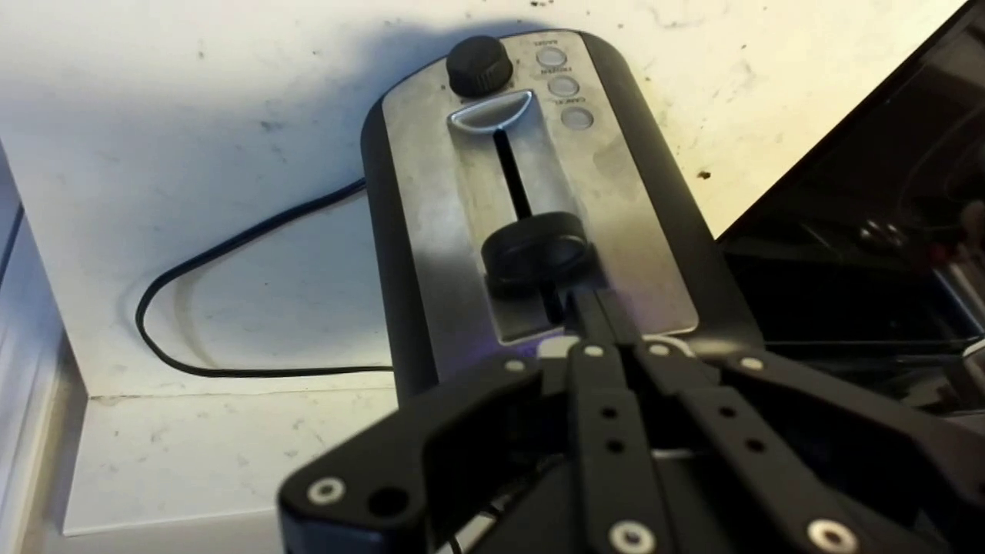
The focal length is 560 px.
**Question:** Can you estimate how wide the round black dial actually is?
**Answer:** 26 mm

**Question:** Roughly how far is the round black dial near column 478, row 66 from the black knob near column 535, row 250 in the actual scene?
**Answer:** 90 mm

**Question:** Estimate the distance from the camera to the round black dial.
**Answer:** Approximately 231 mm.

